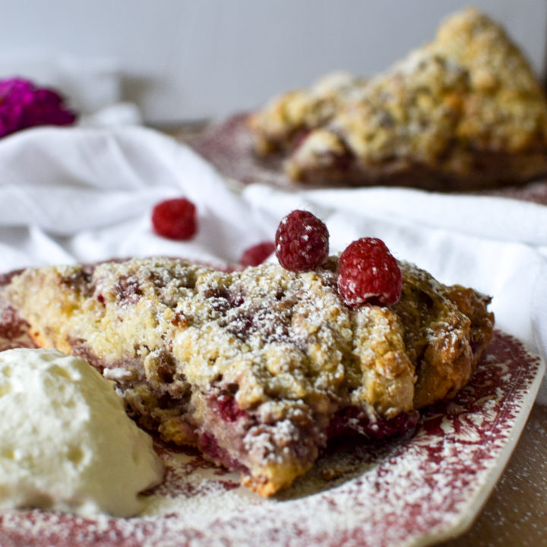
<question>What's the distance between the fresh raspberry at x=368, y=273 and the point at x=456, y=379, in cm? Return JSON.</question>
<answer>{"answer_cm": 4.3}</answer>
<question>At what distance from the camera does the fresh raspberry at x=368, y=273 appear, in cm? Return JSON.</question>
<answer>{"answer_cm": 33.2}</answer>
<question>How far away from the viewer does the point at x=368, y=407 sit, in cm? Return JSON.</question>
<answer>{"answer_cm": 32.0}</answer>
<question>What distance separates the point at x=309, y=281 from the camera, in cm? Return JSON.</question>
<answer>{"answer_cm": 34.7}</answer>
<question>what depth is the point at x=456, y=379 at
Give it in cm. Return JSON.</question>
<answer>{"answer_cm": 33.6}</answer>
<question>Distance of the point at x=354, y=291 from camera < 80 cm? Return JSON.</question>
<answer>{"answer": true}</answer>
